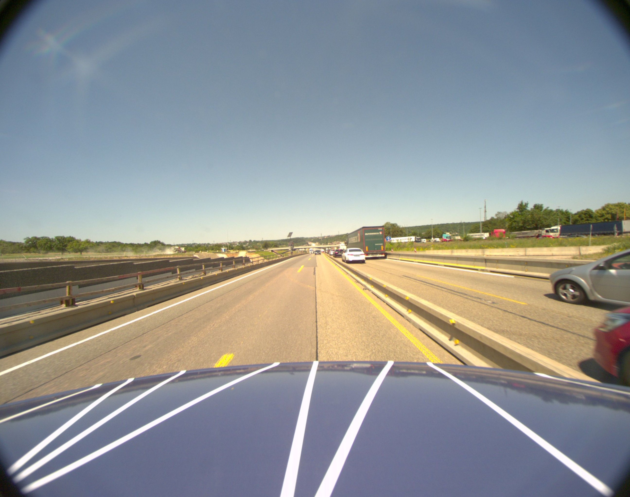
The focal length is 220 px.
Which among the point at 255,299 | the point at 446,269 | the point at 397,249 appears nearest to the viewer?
the point at 255,299

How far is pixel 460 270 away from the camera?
1321 cm

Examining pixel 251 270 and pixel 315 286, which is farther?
pixel 251 270

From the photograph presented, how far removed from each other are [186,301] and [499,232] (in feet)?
265

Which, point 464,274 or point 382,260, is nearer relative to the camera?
point 464,274

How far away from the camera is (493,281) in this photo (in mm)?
9396

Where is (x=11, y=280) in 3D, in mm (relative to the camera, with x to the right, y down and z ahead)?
(-34916, 3368, 25317)

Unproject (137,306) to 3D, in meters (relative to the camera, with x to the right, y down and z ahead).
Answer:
(-5.25, 1.62, 6.51)

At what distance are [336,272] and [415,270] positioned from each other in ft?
16.5

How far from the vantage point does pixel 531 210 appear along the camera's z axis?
218 ft

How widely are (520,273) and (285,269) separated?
14.4m

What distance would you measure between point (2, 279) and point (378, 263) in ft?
135

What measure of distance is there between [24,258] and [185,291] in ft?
324

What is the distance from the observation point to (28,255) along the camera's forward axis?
75.9m

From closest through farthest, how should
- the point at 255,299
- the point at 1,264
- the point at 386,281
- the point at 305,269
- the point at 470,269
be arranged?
the point at 255,299
the point at 386,281
the point at 470,269
the point at 305,269
the point at 1,264

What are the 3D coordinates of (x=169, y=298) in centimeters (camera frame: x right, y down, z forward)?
(-525, 171, 791)

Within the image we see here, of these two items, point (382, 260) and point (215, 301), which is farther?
point (382, 260)

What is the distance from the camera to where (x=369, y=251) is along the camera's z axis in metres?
25.5

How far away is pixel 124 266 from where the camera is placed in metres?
39.9

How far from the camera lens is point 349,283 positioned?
1007 cm

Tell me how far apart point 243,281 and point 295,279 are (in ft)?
9.64

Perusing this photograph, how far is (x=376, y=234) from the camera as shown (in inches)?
1010

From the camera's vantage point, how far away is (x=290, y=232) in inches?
2272
